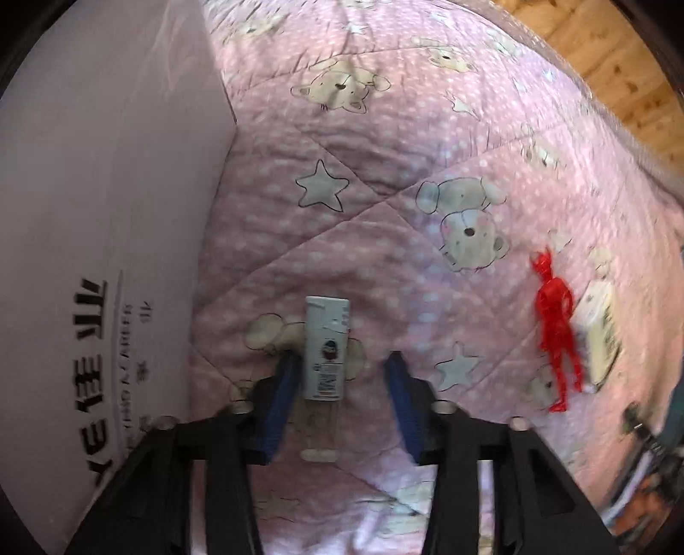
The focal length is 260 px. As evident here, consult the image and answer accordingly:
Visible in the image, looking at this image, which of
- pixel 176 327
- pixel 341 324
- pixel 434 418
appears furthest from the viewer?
pixel 341 324

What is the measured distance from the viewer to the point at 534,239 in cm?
14.0

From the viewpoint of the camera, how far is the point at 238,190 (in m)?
0.122

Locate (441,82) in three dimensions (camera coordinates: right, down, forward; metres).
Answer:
(0.077, -0.161, 0.146)

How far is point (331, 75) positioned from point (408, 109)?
0.057 meters

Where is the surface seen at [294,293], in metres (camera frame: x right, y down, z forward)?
(-0.022, 0.002, 0.121)

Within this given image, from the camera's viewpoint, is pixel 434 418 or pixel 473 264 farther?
pixel 473 264

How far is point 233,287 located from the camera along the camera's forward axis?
0.387 feet

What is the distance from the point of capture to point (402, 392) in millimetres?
91

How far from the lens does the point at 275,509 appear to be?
0.353 feet

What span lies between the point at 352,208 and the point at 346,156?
1.25 inches

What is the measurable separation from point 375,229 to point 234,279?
0.240 feet

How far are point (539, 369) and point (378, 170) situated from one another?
0.163 meters

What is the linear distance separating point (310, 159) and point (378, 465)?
169 mm

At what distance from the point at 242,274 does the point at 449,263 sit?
10.6 cm

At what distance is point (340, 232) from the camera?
0.126m

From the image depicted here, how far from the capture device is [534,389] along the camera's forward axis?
132 mm

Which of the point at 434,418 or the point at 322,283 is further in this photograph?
the point at 322,283

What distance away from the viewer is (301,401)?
0.382 ft

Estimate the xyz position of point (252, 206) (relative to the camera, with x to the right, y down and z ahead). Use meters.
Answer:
(-0.045, -0.042, 0.122)

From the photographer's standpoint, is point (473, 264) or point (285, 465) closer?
point (285, 465)

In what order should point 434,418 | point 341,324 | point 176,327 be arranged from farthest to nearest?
point 341,324 → point 176,327 → point 434,418

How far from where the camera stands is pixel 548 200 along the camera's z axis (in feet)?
0.480
